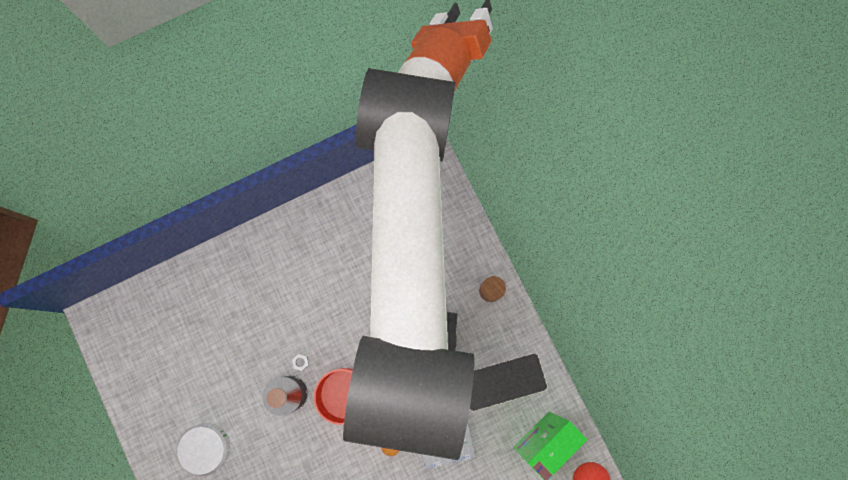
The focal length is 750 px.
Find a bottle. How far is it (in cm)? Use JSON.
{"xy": [285, 395], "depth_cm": 116.1}
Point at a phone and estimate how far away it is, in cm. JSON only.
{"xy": [507, 381], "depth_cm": 130.1}
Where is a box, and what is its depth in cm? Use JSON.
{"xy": [550, 444], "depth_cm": 111.9}
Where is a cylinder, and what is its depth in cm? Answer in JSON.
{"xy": [492, 289], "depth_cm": 127.7}
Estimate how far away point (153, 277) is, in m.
1.33
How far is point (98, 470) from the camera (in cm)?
188.7
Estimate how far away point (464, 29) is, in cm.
99.7
